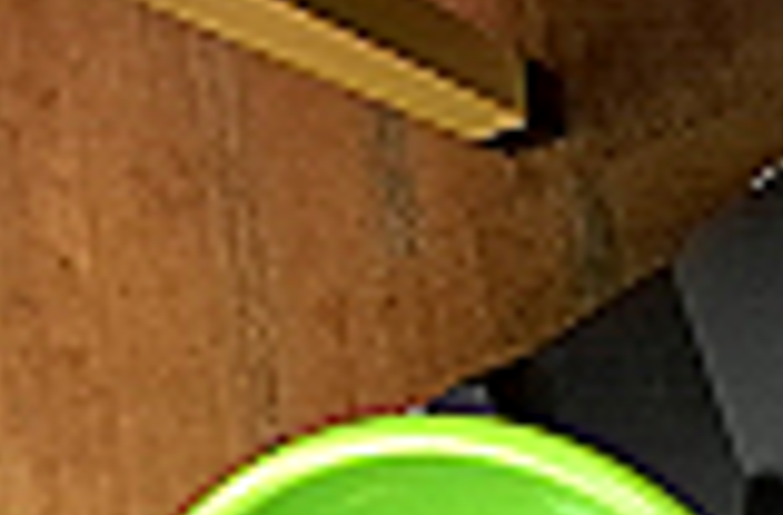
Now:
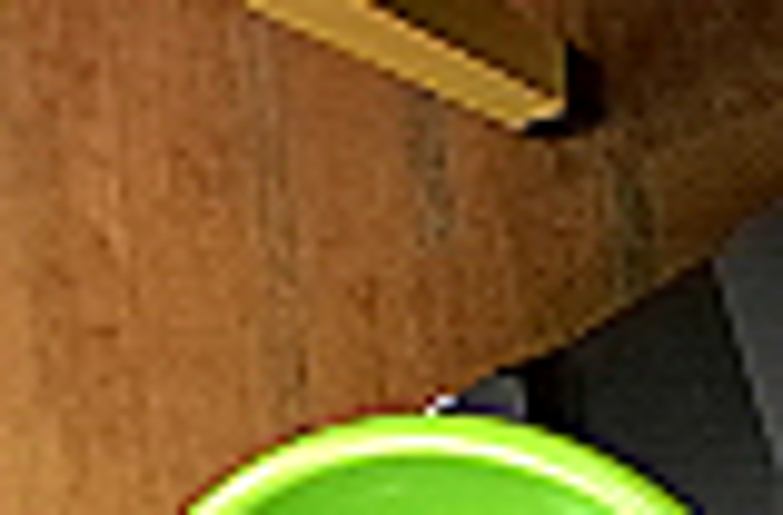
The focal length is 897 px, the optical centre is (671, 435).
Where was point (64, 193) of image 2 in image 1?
[28, 219]
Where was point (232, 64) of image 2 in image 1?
[194, 85]
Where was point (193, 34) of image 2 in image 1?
[154, 57]
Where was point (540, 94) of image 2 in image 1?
[503, 108]
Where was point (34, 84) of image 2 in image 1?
out of view
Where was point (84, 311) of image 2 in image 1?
[52, 337]
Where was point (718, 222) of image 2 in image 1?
[680, 228]
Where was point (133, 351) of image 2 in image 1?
[103, 375]
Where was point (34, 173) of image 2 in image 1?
out of view
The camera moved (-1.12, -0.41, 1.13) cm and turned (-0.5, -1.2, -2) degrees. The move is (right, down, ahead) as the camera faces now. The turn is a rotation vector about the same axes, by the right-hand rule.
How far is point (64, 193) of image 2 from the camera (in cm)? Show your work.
Match in image 1: (28, 219)
Lens distortion: small
Without the rotation = (28, 219) rotated by (0.5, 1.2, 2) degrees = (63, 192)
Disparity in x = 63 - 64 = -1 px, too small to triangulate
Estimated depth ≈ 157.9 cm
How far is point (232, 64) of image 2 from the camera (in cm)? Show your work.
Match in image 1: (194, 85)
Lens distortion: small
Without the rotation = (194, 85) rotated by (0.5, 1.2, 2) degrees = (229, 64)
Disparity in x = 229 - 232 = -3 px, too small to triangulate
Estimated depth ≈ 132.2 cm
